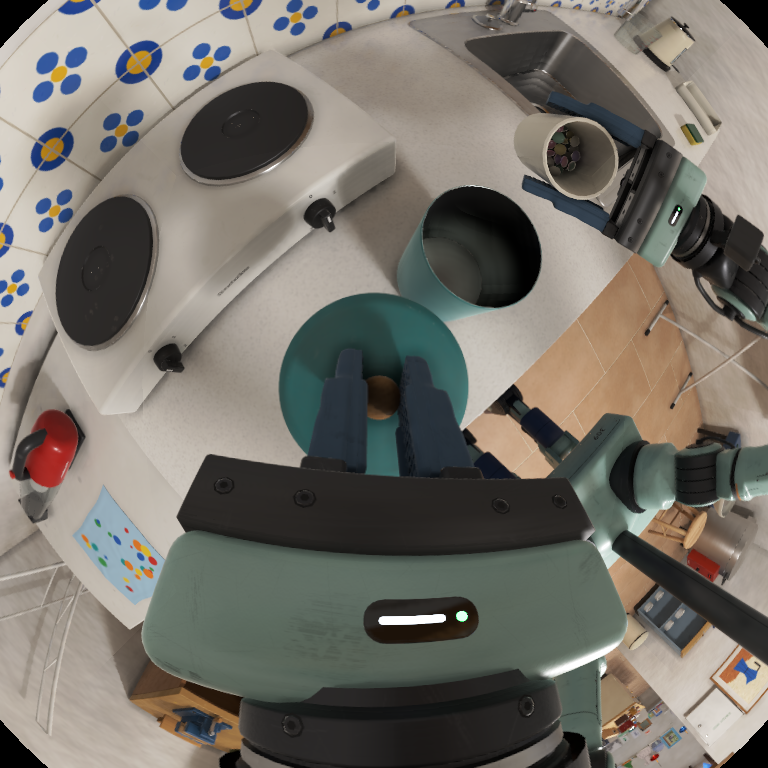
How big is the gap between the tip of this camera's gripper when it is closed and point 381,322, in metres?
0.030

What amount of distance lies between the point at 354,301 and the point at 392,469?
0.096 m

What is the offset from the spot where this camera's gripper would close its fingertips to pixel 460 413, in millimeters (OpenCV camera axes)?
(46, 20, 20)

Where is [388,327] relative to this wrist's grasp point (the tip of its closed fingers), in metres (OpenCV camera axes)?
(0.004, -0.026, 0.007)

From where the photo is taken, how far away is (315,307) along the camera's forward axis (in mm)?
337

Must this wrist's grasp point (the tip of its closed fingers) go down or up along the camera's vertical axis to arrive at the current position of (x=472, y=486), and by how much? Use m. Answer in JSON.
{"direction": "down", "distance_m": 0.027}

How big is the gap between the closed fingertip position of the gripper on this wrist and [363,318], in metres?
0.033

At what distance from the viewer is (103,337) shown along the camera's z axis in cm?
23.4

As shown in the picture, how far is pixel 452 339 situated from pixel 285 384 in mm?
96

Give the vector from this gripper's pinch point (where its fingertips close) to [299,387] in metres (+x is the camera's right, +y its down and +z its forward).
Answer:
(-0.043, 0.005, 0.007)

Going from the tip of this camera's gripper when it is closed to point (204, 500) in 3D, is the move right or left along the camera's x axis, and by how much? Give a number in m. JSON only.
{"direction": "left", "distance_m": 0.035}

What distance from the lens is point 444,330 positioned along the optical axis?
167 millimetres

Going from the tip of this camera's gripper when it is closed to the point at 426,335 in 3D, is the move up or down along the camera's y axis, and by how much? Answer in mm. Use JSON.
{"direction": "up", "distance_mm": 23}

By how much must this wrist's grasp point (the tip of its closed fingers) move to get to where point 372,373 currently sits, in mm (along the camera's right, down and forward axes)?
(-4, -2, 6)

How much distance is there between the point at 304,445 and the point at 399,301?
0.313 feet

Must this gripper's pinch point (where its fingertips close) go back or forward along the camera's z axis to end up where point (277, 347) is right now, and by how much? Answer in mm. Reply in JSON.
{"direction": "forward", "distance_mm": 185}

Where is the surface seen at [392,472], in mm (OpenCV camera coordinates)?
(5, 51, 172)

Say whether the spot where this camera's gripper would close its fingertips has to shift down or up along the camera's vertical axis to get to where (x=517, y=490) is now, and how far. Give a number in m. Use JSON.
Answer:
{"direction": "down", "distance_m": 0.030}

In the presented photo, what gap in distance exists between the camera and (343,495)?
0.061 meters

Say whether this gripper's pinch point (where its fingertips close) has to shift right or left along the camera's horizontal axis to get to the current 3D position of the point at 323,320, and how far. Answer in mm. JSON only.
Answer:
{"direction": "left", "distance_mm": 30}
